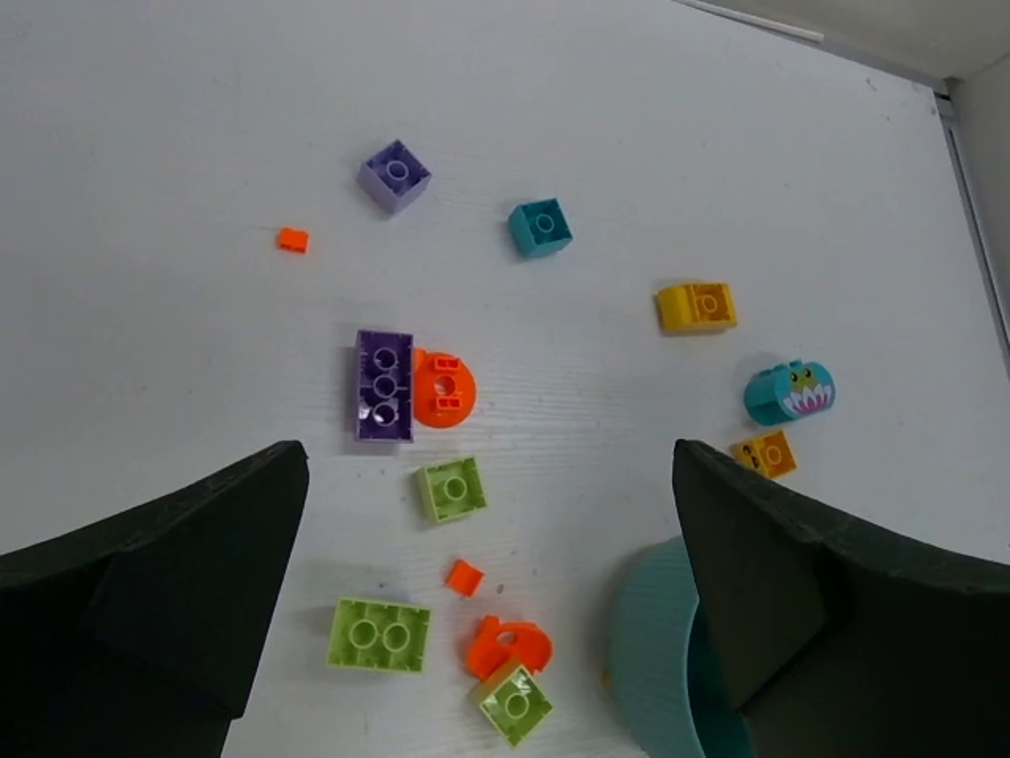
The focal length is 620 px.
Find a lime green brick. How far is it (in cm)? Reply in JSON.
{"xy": [376, 635], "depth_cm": 29.5}
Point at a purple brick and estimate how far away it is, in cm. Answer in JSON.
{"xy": [395, 177], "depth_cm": 37.8}
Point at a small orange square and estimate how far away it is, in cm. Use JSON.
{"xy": [464, 580], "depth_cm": 35.4}
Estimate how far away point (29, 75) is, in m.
0.333
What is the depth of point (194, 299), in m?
0.337
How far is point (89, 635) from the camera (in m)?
0.075
